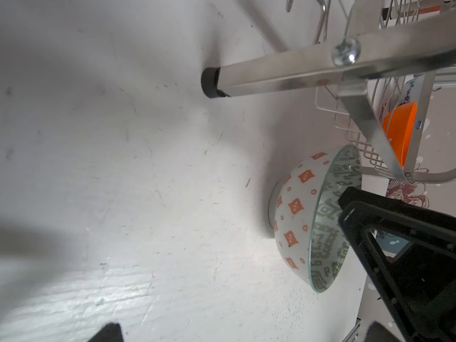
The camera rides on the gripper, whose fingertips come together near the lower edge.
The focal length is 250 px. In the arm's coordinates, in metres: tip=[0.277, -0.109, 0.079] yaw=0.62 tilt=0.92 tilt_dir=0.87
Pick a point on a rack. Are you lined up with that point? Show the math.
Rack: at (353, 74)
Spot straight below the gripper: (138, 270)
Offset right in the image ≈ 0.050 m
Offset up in the image ≈ 0.089 m
Image right, in the arm's axes = (cos(yaw), sin(yaw)) = (cos(0.62), sin(0.62)) = (0.814, 0.581)
Image up, in the arm's axes = (-sin(yaw), cos(yaw)) = (-0.581, 0.814)
Move = offset right × image right + offset up × image up = 0.050 × (0.814, 0.581) + 0.089 × (-0.581, 0.814) = (-0.011, 0.101) m
New position = tip + move = (0.277, -0.109) + (-0.011, 0.101) = (0.266, -0.008) m
Distance to move = √((-0.011)² + 0.101²) = 0.102 m
Lined up (within 0.02 m)? 0.102 ≥ 0.02, so no
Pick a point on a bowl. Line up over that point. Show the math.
Bowl: at (311, 241)
Spot straight below the gripper: (138, 270)
Offset right in the image ≈ 0.088 m
Offset up in the image ≈ 0.000 m
Image right, in the arm's axes = (cos(yaw), sin(yaw)) = (cos(0.62), sin(0.62)) = (0.814, 0.581)
Image up, in the arm's axes = (-sin(yaw), cos(yaw)) = (-0.581, 0.814)
Move = offset right × image right + offset up × image up = 0.088 × (0.814, 0.581) + 0.000 × (-0.581, 0.814) = (0.072, 0.051) m
New position = tip + move = (0.277, -0.109) + (0.072, 0.051) = (0.349, -0.058) m
Distance to move = √(0.072² + 0.051²) = 0.088 m
Lined up already (within 0.02 m)? 0.088 ≥ 0.02, so no
